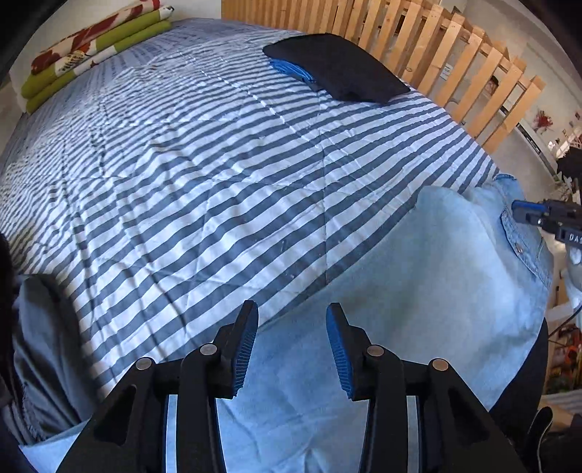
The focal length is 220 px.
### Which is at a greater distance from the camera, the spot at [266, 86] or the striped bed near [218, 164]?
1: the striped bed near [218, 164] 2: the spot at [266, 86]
2: the spot at [266, 86]

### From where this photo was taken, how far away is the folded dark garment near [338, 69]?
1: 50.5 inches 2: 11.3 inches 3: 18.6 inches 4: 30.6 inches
2: 11.3 inches

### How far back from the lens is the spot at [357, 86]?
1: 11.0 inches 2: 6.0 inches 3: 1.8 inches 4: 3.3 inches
1: 11.0 inches

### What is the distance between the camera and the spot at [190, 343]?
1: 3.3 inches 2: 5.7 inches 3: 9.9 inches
2: 5.7 inches

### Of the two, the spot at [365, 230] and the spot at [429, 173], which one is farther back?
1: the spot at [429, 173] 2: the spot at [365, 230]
1: the spot at [429, 173]

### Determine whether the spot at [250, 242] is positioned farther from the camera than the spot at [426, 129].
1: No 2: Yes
1: No

